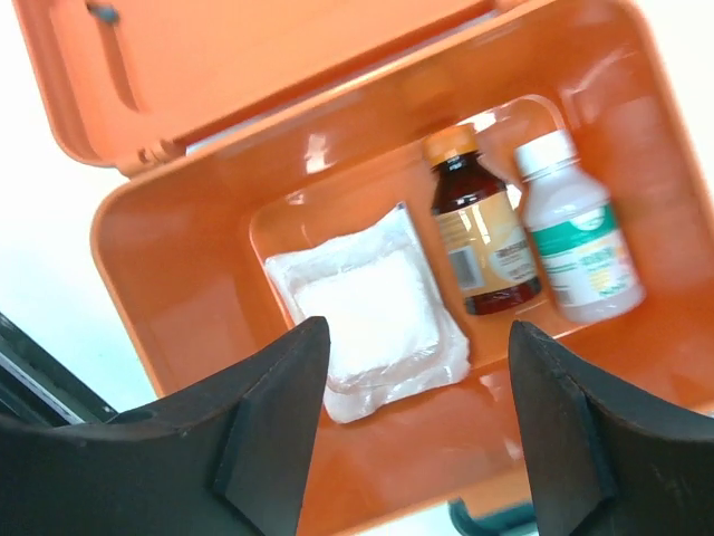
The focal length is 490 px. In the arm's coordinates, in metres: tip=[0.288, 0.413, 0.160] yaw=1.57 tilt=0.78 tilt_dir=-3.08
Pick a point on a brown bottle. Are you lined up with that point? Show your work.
Brown bottle: at (478, 222)
Where the gripper would land if it went straight down: (435, 276)
Error right in the picture ≈ 0.023 m
Error up in the picture ≈ 0.032 m
Picture right, in the arm's axes = (cos(yaw), sin(yaw)) = (cos(1.57), sin(1.57)) = (0.001, 1.000)
Picture up, in the arm's axes = (-sin(yaw), cos(yaw)) = (-1.000, 0.001)
Move = error right × picture right + error up × picture up = 0.023 × (0.001, 1.000) + 0.032 × (-1.000, 0.001) = (-0.032, 0.023) m
Goal = tip + move = (0.288, 0.413) + (-0.032, 0.023) = (0.256, 0.436) m
Length of the move = √((-0.032)² + 0.023²) = 0.039 m
Lined up (within 0.02 m)? 0.039 ≥ 0.02, so no
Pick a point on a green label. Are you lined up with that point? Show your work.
Green label: at (586, 228)
Where the gripper would land if it went straight down: (435, 276)
Error right in the picture ≈ 0.077 m
Error up in the picture ≈ 0.029 m
Picture right, in the arm's axes = (cos(yaw), sin(yaw)) = (cos(1.57), sin(1.57)) = (0.001, 1.000)
Picture up, in the arm's axes = (-sin(yaw), cos(yaw)) = (-1.000, 0.001)
Move = error right × picture right + error up × picture up = 0.077 × (0.001, 1.000) + 0.029 × (-1.000, 0.001) = (-0.029, 0.077) m
Goal = tip + move = (0.288, 0.413) + (-0.029, 0.077) = (0.259, 0.490) m
Length of the move = √((-0.029)² + 0.077²) = 0.082 m
Lined up (within 0.02 m)? 0.082 ≥ 0.02, so no
